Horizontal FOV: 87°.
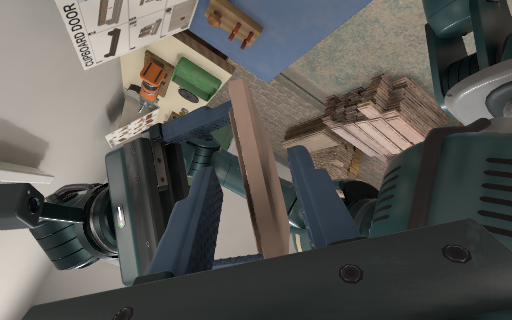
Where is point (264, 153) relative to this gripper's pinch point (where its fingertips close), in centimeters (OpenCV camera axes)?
(0.6, -1.0, -0.1)

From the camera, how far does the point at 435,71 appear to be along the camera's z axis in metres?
0.562

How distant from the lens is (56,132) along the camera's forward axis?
910 millimetres

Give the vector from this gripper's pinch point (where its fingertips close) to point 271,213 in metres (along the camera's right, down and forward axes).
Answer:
(0.009, 0.019, -0.023)

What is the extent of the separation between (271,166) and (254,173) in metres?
0.066

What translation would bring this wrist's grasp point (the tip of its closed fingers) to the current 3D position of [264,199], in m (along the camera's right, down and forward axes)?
(0.005, 0.012, -0.022)

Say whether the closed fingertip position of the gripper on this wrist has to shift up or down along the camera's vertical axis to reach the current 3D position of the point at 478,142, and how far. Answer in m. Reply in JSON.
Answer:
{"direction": "up", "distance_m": 0.022}

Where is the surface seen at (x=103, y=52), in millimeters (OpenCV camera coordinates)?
(-355, -251, 635)

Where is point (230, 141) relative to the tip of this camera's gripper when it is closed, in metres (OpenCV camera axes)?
(-0.341, -0.255, 3.498)

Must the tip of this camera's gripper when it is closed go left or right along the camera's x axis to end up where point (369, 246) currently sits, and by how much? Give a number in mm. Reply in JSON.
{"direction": "right", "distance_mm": 26}

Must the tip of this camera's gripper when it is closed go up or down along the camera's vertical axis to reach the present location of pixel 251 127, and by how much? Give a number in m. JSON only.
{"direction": "up", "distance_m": 0.023}

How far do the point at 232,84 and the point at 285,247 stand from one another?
9.0cm

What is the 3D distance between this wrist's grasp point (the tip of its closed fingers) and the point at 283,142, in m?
2.679

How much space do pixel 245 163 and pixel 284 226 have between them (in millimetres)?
71

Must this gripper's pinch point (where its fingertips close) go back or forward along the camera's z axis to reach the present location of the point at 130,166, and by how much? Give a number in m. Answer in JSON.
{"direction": "forward", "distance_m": 0.062}

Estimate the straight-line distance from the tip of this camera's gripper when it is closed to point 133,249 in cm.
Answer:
12.4

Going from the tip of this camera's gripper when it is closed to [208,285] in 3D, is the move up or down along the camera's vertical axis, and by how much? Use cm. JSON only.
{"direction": "down", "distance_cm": 2.2}

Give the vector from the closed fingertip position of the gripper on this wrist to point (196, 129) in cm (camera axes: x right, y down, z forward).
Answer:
(-4.4, -3.0, 5.4)

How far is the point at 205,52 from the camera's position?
824 mm

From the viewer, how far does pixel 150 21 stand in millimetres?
626
